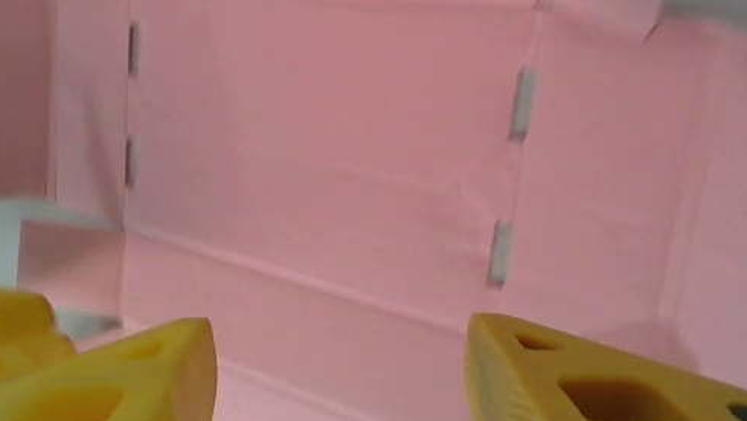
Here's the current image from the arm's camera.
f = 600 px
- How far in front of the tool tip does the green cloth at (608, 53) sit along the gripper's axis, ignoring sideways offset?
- not in the image
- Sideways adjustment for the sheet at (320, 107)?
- left: 0.005 m
